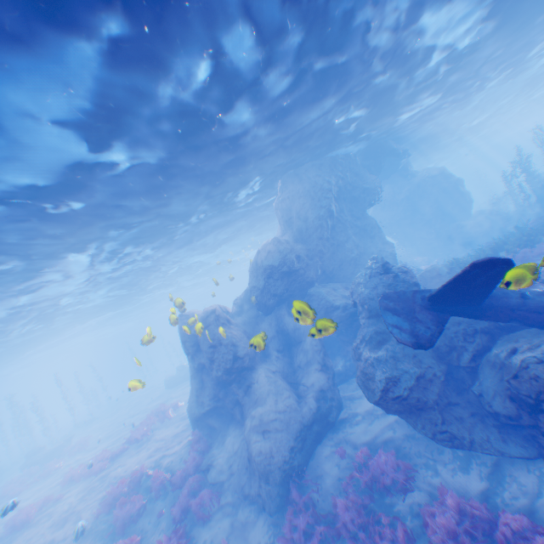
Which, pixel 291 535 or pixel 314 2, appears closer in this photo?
pixel 314 2

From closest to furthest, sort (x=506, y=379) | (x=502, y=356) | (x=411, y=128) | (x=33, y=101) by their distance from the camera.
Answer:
1. (x=33, y=101)
2. (x=506, y=379)
3. (x=502, y=356)
4. (x=411, y=128)

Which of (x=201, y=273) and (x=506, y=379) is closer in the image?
(x=506, y=379)

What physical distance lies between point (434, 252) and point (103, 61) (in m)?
34.2

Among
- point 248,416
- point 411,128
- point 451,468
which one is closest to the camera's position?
point 451,468

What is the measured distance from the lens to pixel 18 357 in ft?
130

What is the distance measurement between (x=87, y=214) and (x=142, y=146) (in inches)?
196

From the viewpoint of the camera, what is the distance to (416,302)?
27.6 feet

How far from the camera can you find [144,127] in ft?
30.2

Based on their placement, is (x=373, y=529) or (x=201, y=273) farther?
(x=201, y=273)

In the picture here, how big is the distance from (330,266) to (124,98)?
44.7ft

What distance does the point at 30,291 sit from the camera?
18.1 meters

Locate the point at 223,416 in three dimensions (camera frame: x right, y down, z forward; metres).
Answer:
(-2.50, 7.50, 14.16)

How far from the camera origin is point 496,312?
26.3 ft

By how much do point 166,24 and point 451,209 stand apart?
32991mm

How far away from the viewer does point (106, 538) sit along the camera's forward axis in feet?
39.0

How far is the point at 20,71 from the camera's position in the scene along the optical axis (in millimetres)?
6008

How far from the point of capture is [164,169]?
39.5 ft

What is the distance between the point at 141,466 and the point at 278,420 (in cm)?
900

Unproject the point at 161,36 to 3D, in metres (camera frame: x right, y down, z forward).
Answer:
(-2.70, -5.78, 6.68)

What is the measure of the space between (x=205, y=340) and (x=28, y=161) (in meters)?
9.34

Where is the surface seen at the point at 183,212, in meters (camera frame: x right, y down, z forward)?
(-5.73, -3.81, 17.53)

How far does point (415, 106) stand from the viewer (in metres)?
18.6
